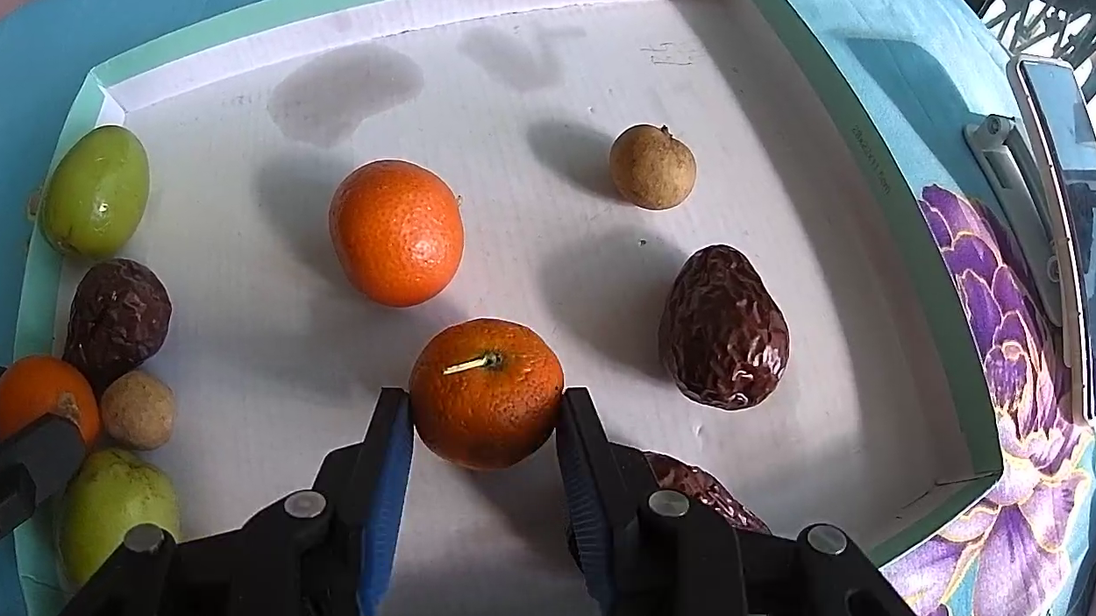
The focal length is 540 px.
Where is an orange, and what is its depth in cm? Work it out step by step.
Position in the image: (483, 385)
Edge pixels: (410, 394), (561, 394)
Span in the image = 561 - 410 = 151 px
True span ≈ 3.3 cm
Depth = focal length * true span / span in the image = 540 * 3.3 / 151 = 11.8 cm
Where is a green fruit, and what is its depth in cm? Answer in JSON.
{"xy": [98, 187], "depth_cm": 14.6}
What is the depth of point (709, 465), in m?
0.132
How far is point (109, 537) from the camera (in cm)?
9.9
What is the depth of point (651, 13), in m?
0.206
